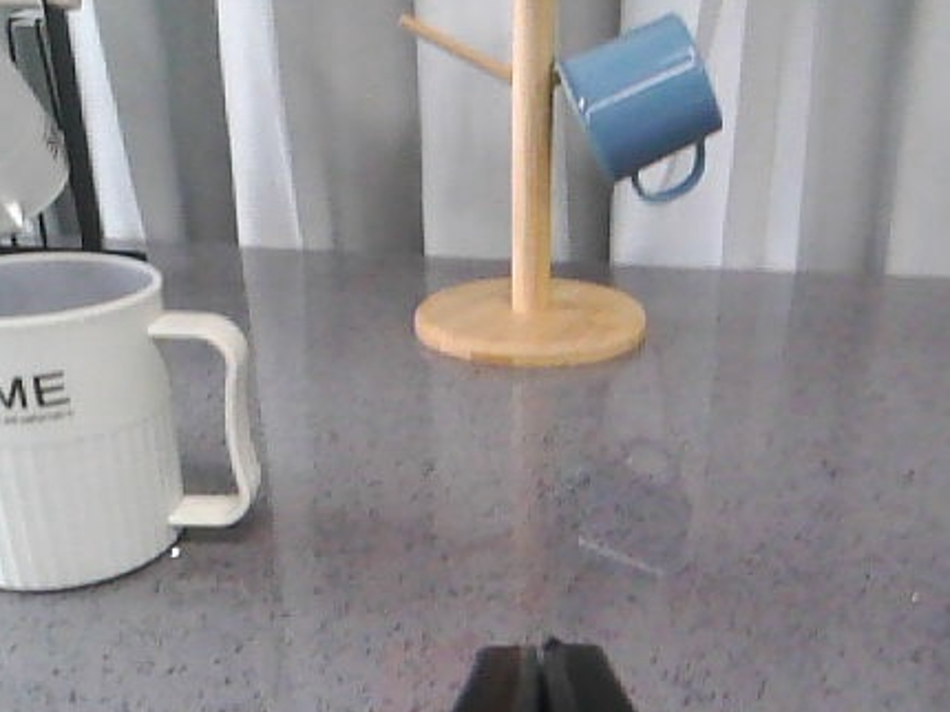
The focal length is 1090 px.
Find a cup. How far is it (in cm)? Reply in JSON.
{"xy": [36, 377], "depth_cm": 33.1}
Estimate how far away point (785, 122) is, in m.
0.708
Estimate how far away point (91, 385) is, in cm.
34.0
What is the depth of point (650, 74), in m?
0.535
